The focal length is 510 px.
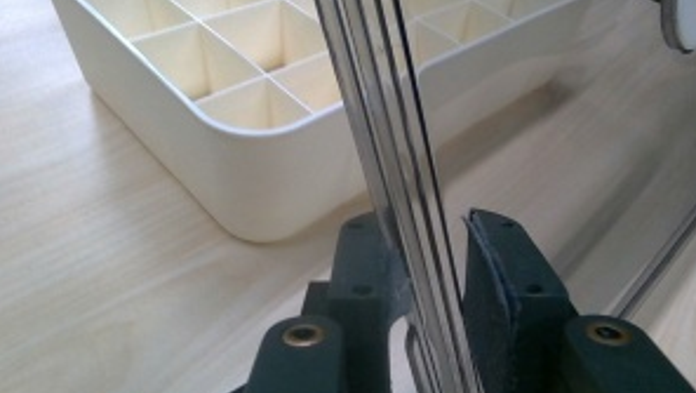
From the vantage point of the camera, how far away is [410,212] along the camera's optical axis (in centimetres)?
8.2

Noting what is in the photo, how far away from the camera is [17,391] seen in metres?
0.197

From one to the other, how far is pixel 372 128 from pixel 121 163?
0.790ft

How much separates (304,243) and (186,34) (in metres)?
0.136

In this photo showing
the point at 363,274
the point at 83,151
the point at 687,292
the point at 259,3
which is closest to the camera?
the point at 363,274

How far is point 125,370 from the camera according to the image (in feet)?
0.676

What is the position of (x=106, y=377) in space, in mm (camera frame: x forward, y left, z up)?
(203, 95, -72)

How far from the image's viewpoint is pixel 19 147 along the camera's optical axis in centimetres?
28.5

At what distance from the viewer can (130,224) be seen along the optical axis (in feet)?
0.838

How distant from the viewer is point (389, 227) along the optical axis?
0.084m

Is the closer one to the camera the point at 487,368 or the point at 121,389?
the point at 487,368

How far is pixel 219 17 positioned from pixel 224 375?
20.0 centimetres

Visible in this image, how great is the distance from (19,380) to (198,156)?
110 millimetres

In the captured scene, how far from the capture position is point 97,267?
23.7cm

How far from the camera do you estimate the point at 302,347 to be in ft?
0.226

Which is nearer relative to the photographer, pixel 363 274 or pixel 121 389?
pixel 363 274

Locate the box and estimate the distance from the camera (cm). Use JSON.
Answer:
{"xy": [231, 55], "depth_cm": 28.4}

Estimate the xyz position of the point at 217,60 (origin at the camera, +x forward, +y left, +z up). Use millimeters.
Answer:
(299, 74, 77)
